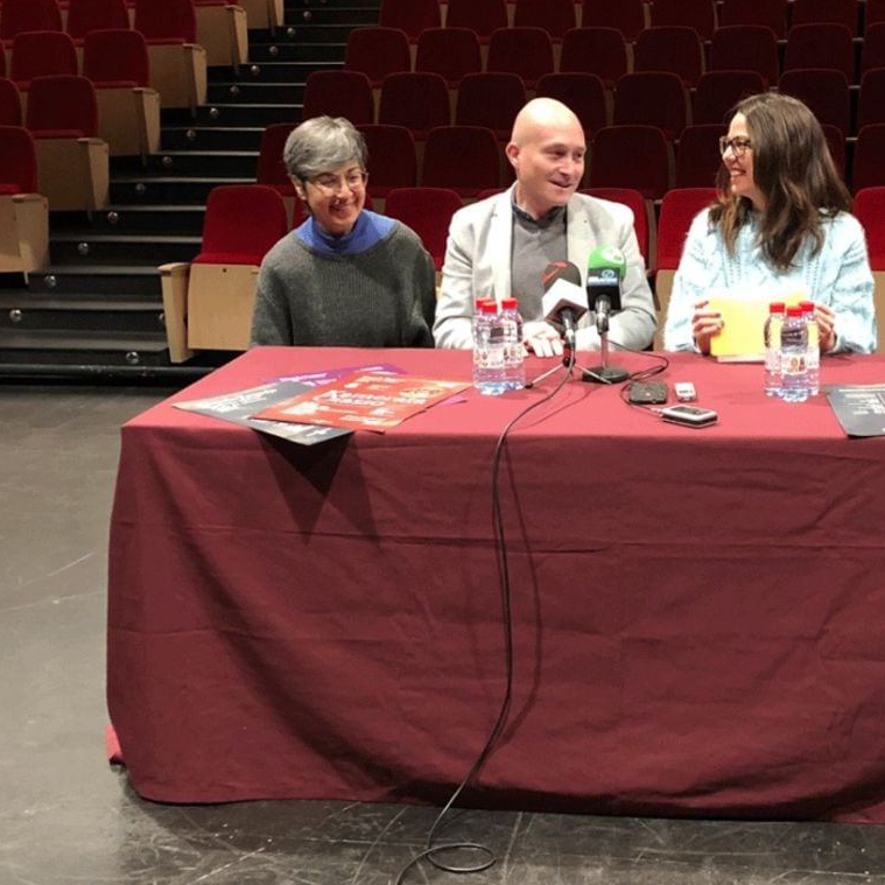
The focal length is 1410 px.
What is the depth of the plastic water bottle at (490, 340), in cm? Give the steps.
Edge pixels: (487, 297), (489, 395)
True span across the view: about 16.1 cm
Apparent span = sqrt((489 - 487)^2 + (395 - 297)^2) = 98 px
Depth = focal length * true span / apparent span = 1410 * 16.1 / 98 = 231.6 cm
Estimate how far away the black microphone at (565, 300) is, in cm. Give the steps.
Edge pixels: (568, 261), (568, 349)
True span across the view: about 14.5 cm
Apparent span = 349 - 261 = 88 px
Depth = focal length * true span / apparent span = 1410 * 14.5 / 88 = 232.3 cm
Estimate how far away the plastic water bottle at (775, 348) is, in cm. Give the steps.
Edge pixels: (776, 301), (770, 396)
True span across the view: about 15.5 cm
Apparent span = sqrt((776 - 770)^2 + (396 - 301)^2) = 95 px
Depth = focal length * true span / apparent span = 1410 * 15.5 / 95 = 230.1 cm
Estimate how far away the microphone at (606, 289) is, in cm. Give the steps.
Edge pixels: (608, 245), (598, 334)
True span across the view: about 14.2 cm
Apparent span = sqrt((608 - 598)^2 + (334 - 245)^2) = 90 px
Depth = focal length * true span / apparent span = 1410 * 14.2 / 90 = 222.5 cm
